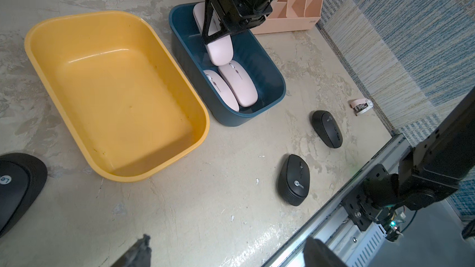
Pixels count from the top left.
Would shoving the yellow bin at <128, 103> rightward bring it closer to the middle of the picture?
Yes.

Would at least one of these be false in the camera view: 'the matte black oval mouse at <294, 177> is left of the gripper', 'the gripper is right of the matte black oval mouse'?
Yes.

